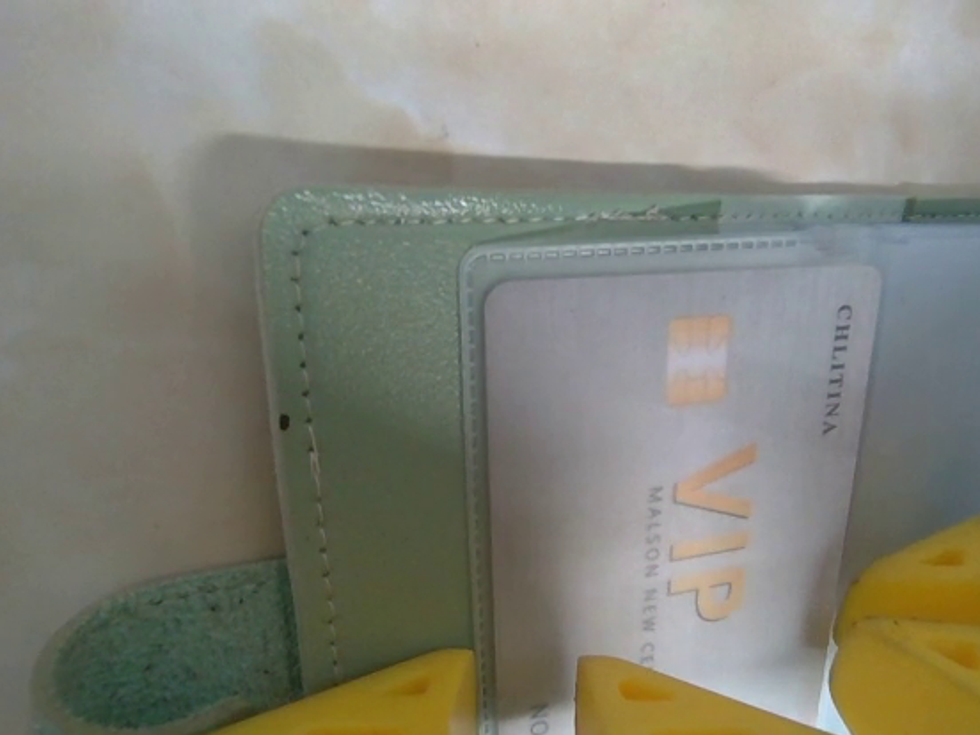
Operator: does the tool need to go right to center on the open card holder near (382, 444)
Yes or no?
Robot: no
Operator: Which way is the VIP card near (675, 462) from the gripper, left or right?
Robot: right
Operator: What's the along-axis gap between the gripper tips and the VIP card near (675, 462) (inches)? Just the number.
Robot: 0.5
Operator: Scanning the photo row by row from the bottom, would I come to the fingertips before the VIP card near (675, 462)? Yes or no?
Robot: yes
